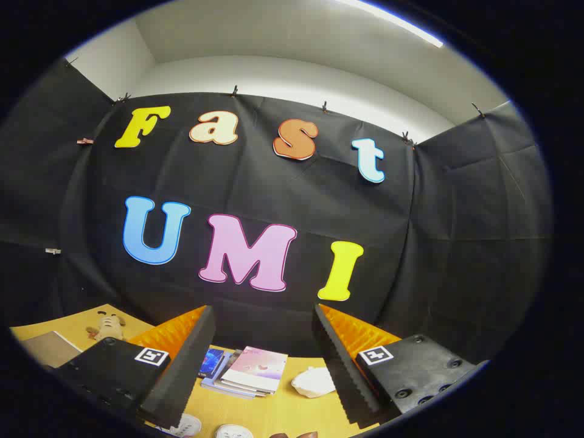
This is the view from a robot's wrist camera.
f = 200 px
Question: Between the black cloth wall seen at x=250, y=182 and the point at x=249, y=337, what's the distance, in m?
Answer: I get 0.746m.

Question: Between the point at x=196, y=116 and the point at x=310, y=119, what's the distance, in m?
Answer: I get 0.565m.

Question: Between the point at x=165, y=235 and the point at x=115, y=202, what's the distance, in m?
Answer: I get 0.364m.

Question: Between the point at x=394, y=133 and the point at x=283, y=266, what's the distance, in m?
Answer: I get 1.026m.

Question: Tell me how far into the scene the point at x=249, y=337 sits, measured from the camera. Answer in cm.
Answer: 68.5cm from the camera.

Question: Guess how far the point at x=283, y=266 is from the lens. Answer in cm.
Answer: Around 75.0cm.

